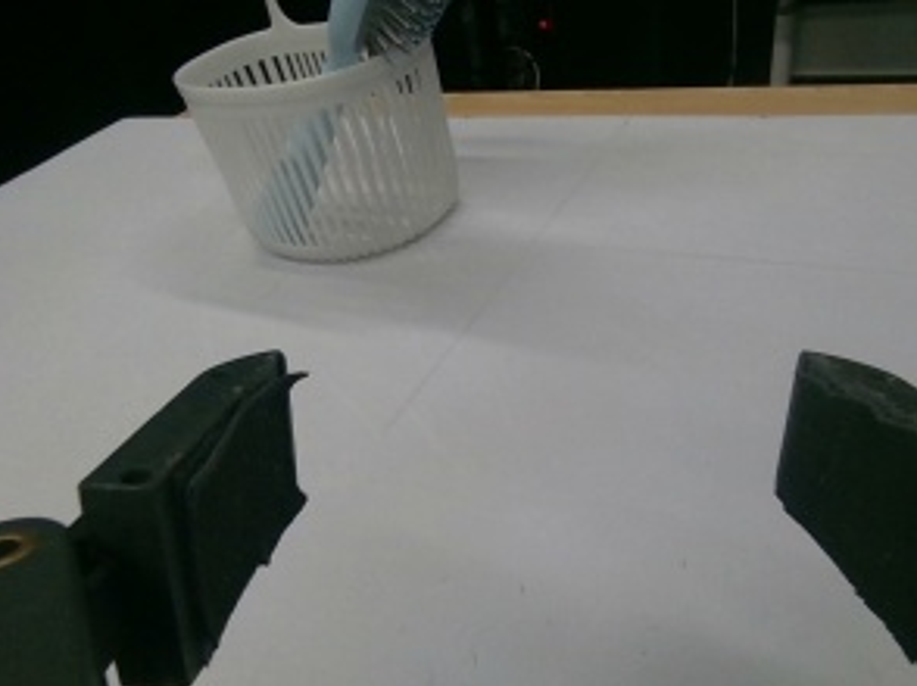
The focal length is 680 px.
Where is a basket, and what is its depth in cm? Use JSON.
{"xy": [329, 141], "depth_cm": 30.4}
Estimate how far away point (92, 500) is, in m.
0.066
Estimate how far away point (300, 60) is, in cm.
38.1
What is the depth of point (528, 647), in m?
0.178
